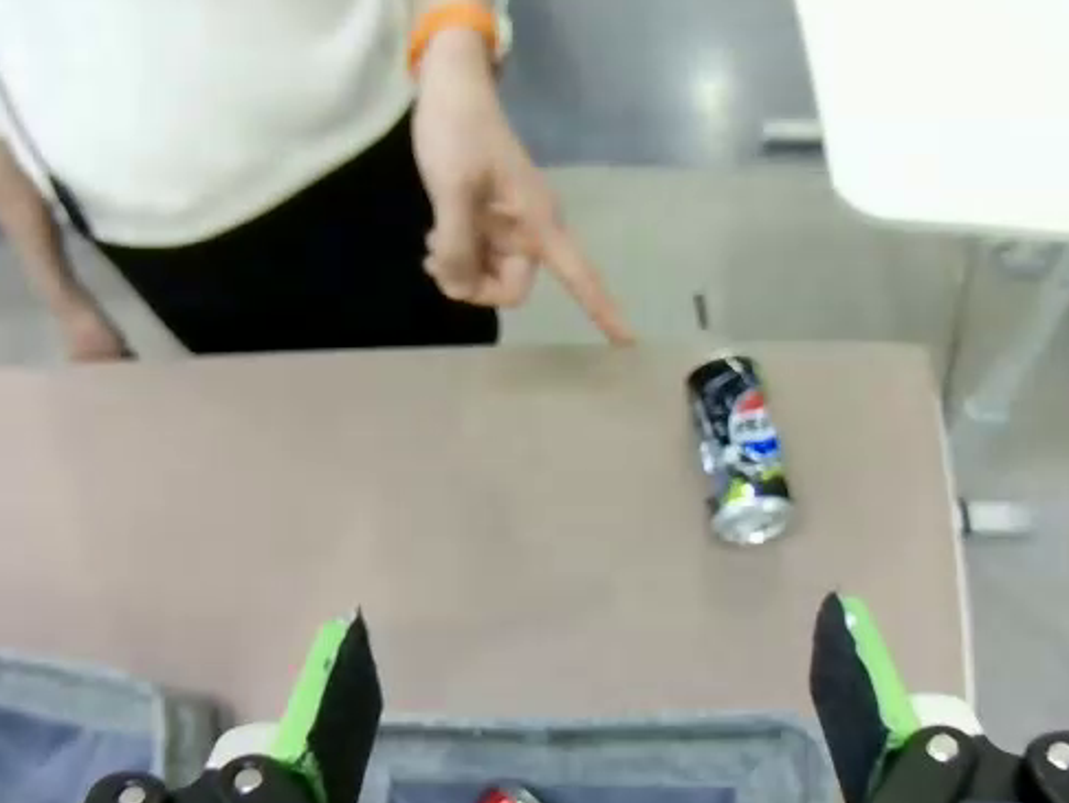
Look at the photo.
<question>Tell me how wide the blue can is. Use cm. A rough figure will do. Digits only.</question>
<answer>5</answer>
<question>Please report the distance between the lens and the blue can. Use cm. A rough figure will do. Digits only.</question>
<answer>48</answer>
<question>What is the length of the blue can at its widest or tallest, whichever is longer in cm? A rough figure will do. Digits only.</question>
<answer>12</answer>
